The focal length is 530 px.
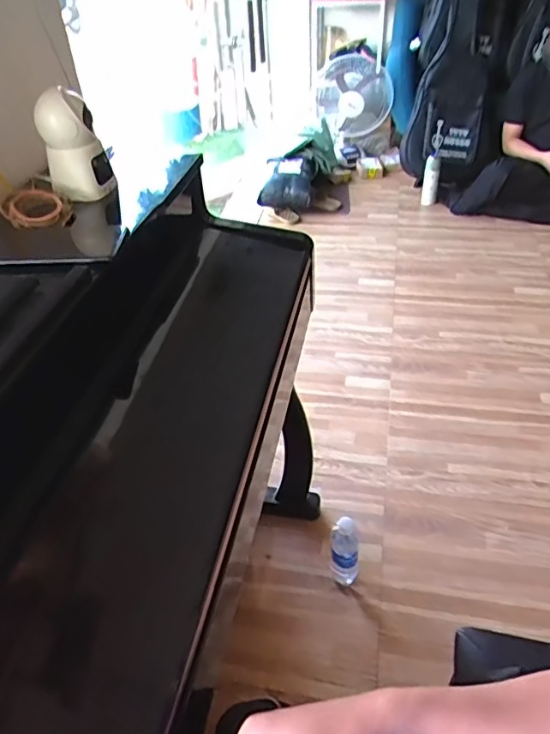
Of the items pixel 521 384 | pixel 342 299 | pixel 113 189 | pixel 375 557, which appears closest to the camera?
pixel 113 189

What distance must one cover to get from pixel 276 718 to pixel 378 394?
1.37 m

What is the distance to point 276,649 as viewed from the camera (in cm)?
115.2

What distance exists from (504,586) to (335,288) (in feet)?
3.88

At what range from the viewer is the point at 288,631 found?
1.18 metres

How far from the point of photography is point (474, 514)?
1342 mm

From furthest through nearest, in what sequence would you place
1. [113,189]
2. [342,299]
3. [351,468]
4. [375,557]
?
1. [342,299]
2. [351,468]
3. [375,557]
4. [113,189]

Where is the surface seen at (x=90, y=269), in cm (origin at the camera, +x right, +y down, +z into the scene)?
(-19.7, -10.4, 57.0)

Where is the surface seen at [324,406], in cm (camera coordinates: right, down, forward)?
(15.0, 11.9, 162.8)

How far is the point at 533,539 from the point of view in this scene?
4.206 ft

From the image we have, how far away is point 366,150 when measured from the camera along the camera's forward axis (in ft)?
8.88

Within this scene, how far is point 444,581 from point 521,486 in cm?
36.6

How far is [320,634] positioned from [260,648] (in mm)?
134

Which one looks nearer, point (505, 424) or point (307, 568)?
point (307, 568)

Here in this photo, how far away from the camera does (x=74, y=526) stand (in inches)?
53.16

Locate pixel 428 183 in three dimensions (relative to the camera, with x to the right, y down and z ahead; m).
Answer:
(0.671, -0.802, 2.333)

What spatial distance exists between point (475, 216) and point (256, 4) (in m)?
1.19

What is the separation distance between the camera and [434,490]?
1398 millimetres

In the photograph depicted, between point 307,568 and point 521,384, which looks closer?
point 307,568

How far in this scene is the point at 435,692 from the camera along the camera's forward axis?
36.4 centimetres

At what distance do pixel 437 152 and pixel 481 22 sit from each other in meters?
0.57

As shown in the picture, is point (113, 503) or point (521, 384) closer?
point (113, 503)

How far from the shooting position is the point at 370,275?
2.10 meters
